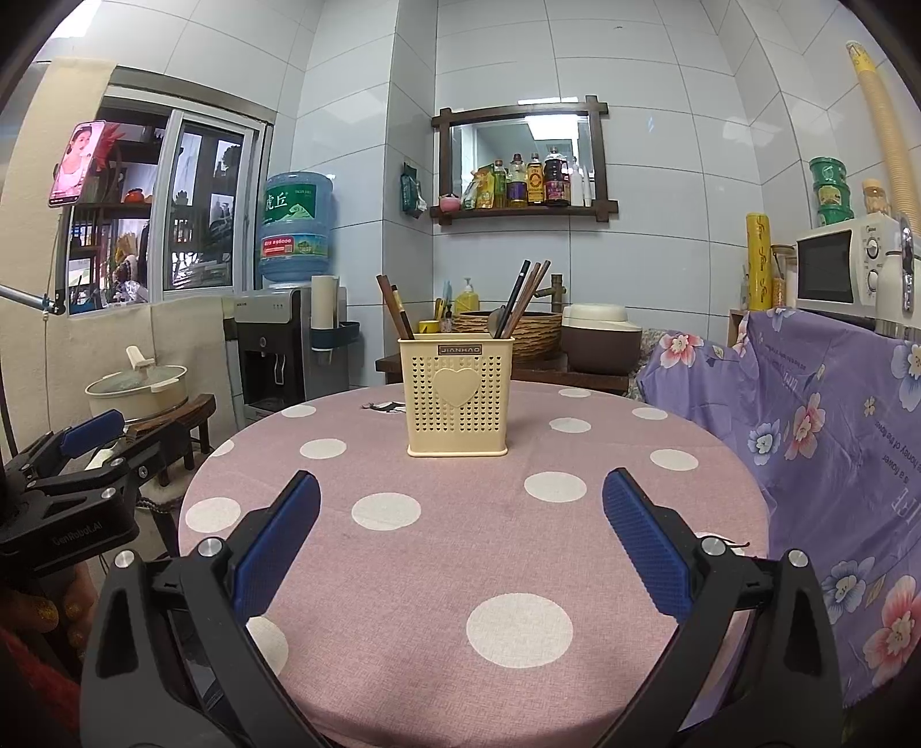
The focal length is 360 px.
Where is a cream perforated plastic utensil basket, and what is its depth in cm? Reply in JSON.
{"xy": [455, 375], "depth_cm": 43.6}
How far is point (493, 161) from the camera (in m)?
1.343
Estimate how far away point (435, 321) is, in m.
1.415
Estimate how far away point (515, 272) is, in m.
1.410
